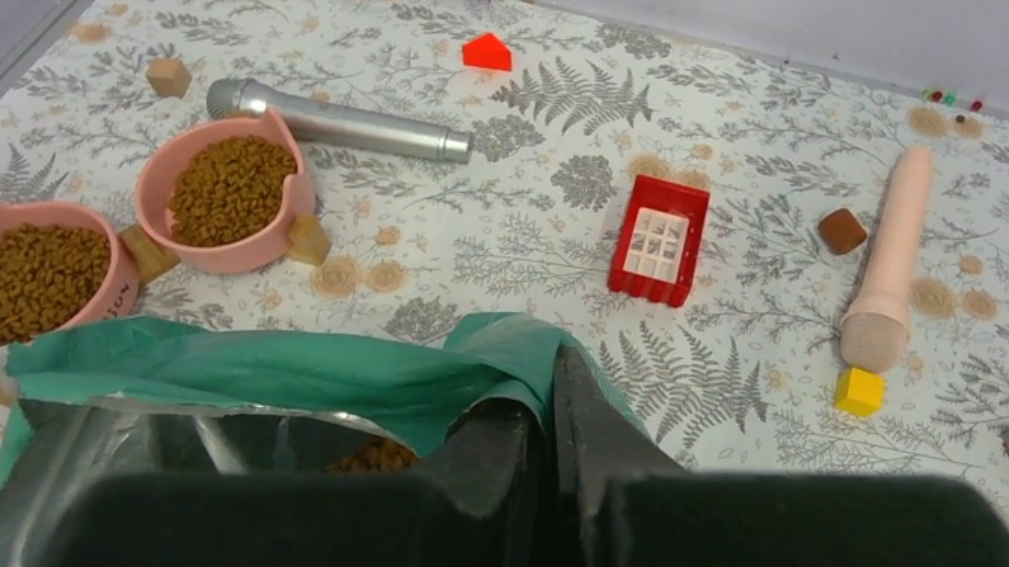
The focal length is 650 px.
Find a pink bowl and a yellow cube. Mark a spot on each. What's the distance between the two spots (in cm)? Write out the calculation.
Pink bowl: at (245, 255), depth ≈ 49.4 cm
Yellow cube: at (857, 398), depth ≈ 47.6 cm
Difference in the image plane ≈ 46.9 cm
Depth difference = 49.4 − 47.6 = 1.8 cm
Total distance = √(difference in the image plane² + depth difference²) = √(46.9² + 1.8²) = 46.9 cm
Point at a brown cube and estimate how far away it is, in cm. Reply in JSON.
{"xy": [843, 235], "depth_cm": 54.9}
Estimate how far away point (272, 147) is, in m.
0.534
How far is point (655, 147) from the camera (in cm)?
61.0
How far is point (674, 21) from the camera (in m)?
0.685
